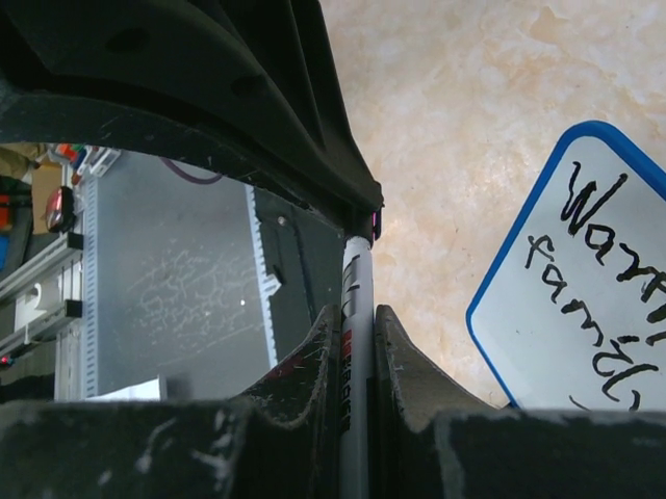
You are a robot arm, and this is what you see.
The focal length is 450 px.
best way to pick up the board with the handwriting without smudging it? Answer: Hold it by its blue edges and keep off the writing.
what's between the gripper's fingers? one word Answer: Marker
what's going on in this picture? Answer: A black gripper holds a white marker over a beige marbled surface, with a handwritten, blue-edged whiteboard on the right and a grey panel and some clutter on the left.
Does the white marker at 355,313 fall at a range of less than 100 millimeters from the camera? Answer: Nope.
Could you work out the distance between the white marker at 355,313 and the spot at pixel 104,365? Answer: Roughly 667 millimeters.
